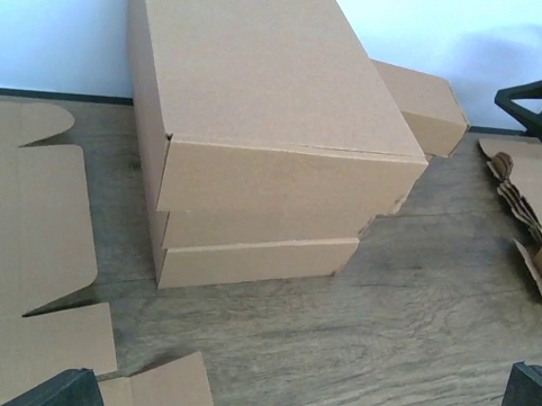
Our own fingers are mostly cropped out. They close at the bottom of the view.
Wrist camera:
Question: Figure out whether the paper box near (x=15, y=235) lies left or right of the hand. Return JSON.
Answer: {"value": "left"}

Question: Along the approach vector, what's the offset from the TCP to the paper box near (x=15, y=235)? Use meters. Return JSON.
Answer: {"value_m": 0.254}

